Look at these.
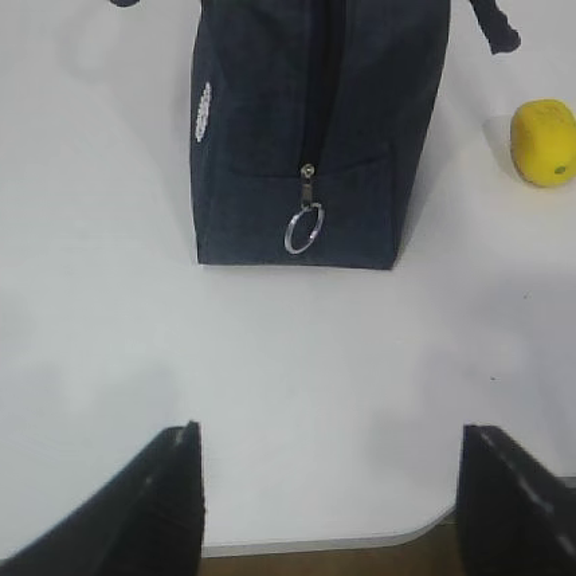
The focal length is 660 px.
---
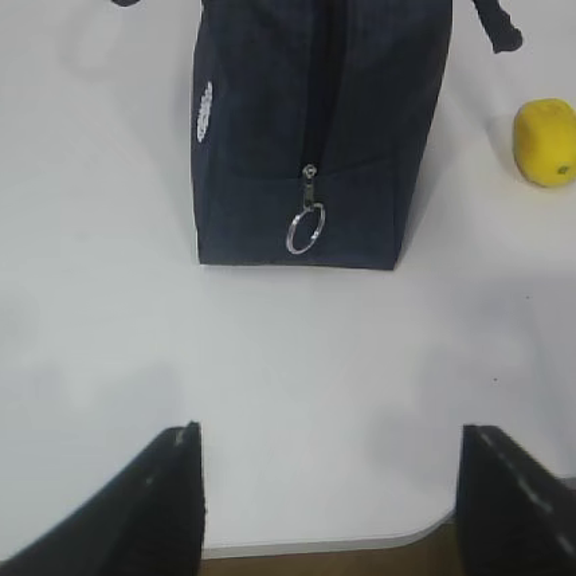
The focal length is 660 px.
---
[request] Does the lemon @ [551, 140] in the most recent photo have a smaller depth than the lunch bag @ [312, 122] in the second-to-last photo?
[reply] No.
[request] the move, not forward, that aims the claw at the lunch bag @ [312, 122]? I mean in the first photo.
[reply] Left 0.7 centimeters, up 3.8 centimeters.
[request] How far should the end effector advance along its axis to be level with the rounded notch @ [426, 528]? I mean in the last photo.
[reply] ~17.7 centimeters.
